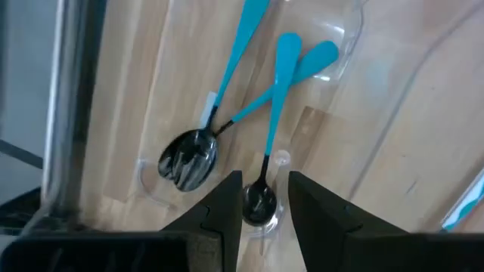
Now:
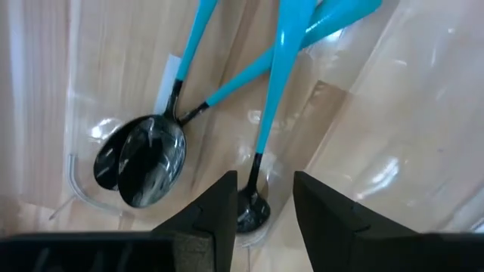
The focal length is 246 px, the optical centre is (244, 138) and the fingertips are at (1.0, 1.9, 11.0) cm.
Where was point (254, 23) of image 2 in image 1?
[262, 69]
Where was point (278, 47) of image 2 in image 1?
[275, 85]
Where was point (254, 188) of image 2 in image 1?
[264, 181]
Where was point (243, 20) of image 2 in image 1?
[255, 68]
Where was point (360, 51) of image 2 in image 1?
[331, 85]
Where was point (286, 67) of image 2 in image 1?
[282, 97]
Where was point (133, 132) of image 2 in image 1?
[184, 141]
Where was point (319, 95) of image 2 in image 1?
[307, 116]
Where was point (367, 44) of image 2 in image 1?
[335, 81]
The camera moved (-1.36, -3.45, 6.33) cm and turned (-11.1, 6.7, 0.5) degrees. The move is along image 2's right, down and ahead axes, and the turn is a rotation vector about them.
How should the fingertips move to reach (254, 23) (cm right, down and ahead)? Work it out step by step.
Same point in image 1: (262, 69)
Lens distortion: small
Without the rotation = (262, 69) rotated by (11.1, -6.7, -0.5) degrees = (233, 14)
Shift in x = 233 − 254 = -21 px
Pixels from centre = 233 − 244 = -11 px
Depth = (focal length × move right − pixels from centre × move ahead) ÷ shift = (246 × (-1.36) − (-11) × 6.33) ÷ (-21) = (-334.56 − (-69.63)) ÷ (-21) = -264.93 ÷ (-21) = 12.6 cm
Right of the camera = (x − centre x) × depth ÷ focal length = (254 − 244) × 12.6 ÷ 246 = 0.5 cm
Down from the camera = (y − centre y) × depth ÷ focal length = (23 − 138) × 12.6 ÷ 246 = -5.9 cm
From the fingertips = (right, down, depth) − fingertips = (0.5, -5.9, 12.6) − (1.0, 1.9, 11.0) = (-0.5, -7.8, 1.6) cm
If I closed now, would that point be between the fingertips? no
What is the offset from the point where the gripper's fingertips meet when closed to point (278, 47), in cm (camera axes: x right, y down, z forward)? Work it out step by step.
Same point in image 1: (275, 85)
Lens distortion: small
Without the rotation = (275, 85) rotated by (11.1, -6.7, -0.5) degrees = (246, 33)
Shift in x = 246 − 278 = -32 px
Pixels from centre = 246 − 244 = 2 px
Depth = (focal length × move right − pixels from centre × move ahead) ÷ shift = (246 × (-1.36) − 2 × 6.33) ÷ (-32) = (-334.56 − 12.66) ÷ (-32) = -347.22 ÷ (-32) = 10.9 cm
Right of the camera = (x − centre x) × depth ÷ focal length = (278 − 244) × 10.9 ÷ 246 = 1.5 cm
Down from the camera = (y − centre y) × depth ÷ focal length = (47 − 138) × 10.9 ÷ 246 = -4.0 cm
From the fingertips = (right, down, depth) − fingertips = (1.5, -4.0, 10.9) − (1.0, 1.9, 11.0) = (0.5, -5.9, -0.1) cm
If I closed now, would that point be between the fingertips? no
